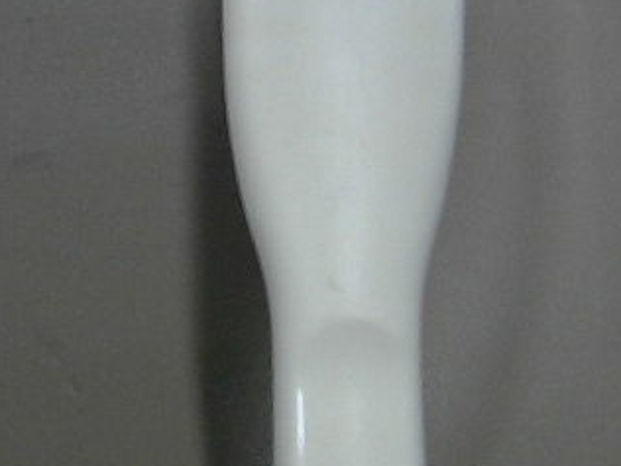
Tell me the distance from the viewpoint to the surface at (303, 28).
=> 6.0in
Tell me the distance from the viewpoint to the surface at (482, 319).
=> 11.5in
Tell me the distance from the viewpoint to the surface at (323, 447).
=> 6.0in
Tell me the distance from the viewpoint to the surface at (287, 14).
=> 6.0in
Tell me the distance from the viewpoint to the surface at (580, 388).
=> 11.8in
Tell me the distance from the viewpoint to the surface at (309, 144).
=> 6.0in
